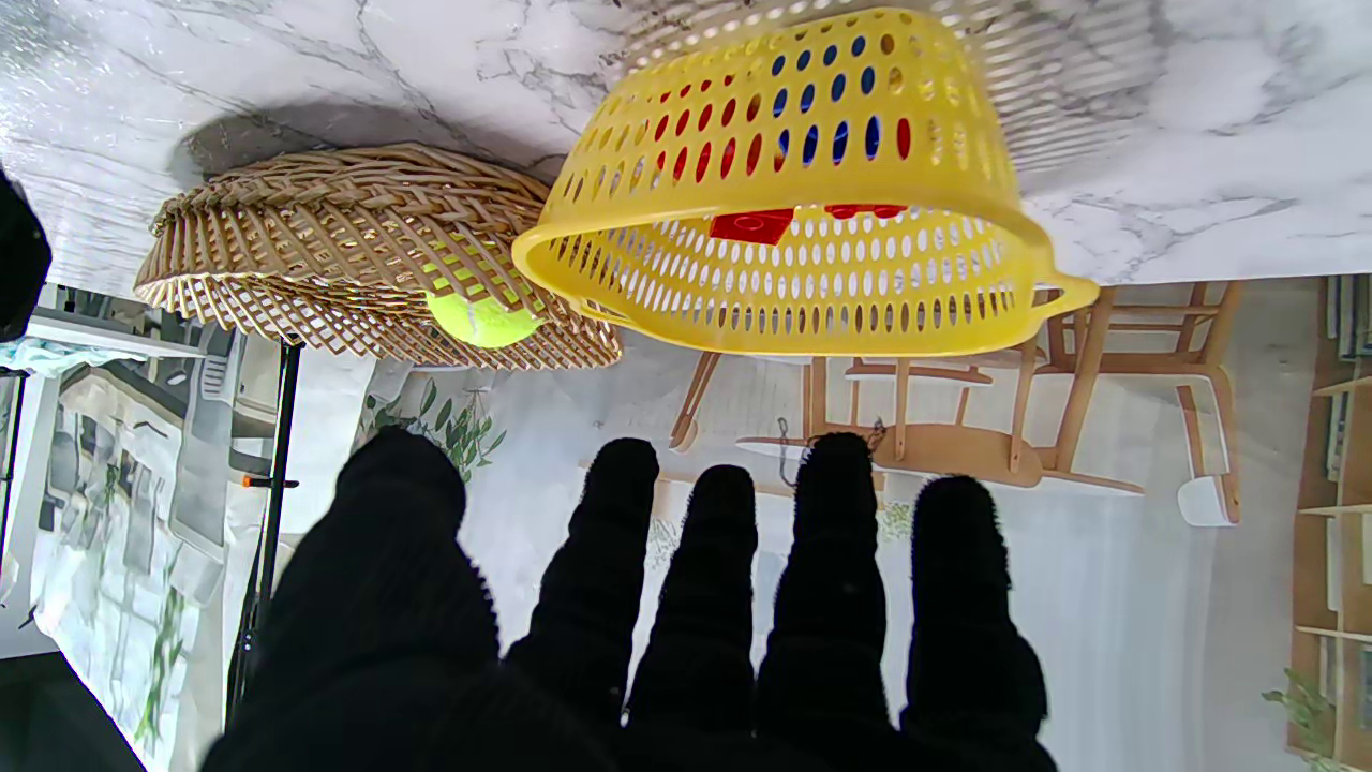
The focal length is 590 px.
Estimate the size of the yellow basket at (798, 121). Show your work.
Actual size ≈ 15.0 cm
Edges: (533, 278), (1008, 159)
Size in pixels = sqrt((1008 - 533)^2 + (278 - 159)^2) = 490 px
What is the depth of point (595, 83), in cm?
20.7
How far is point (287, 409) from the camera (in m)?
1.062
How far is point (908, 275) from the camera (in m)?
0.258
